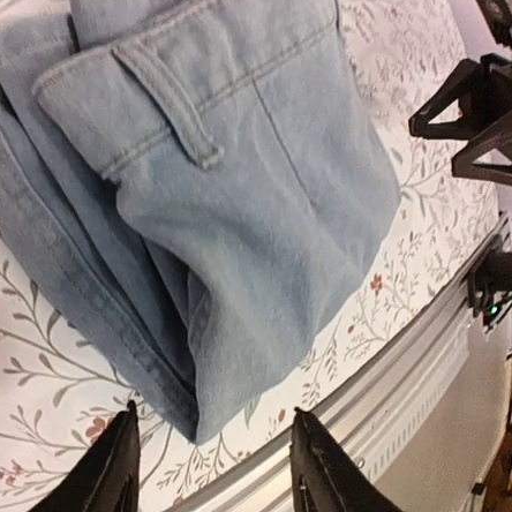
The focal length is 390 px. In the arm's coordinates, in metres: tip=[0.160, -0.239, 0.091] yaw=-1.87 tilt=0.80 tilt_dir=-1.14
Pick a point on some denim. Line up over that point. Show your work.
Denim: at (219, 111)
Where the gripper would land: (94, 354)
Offset right in the image: about 0.035 m
Offset up in the image: about 0.103 m
Image right, in the arm's axes = (cos(yaw), sin(yaw)) = (cos(-1.87), sin(-1.87)) = (-0.295, -0.956)
Image up, in the arm's axes = (-sin(yaw), cos(yaw)) = (0.956, -0.295)
Move = offset right * image right + offset up * image up = 0.035 * (-0.295, -0.956) + 0.103 * (0.956, -0.295) = (0.088, -0.064) m
New position = tip + move = (0.160, -0.239) + (0.088, -0.064) = (0.248, -0.303) m
Length of the move = sqrt(0.088^2 + (-0.064)^2) = 0.109 m
Lined up before moving (within 0.02 m)? 0.109 >= 0.02, so no
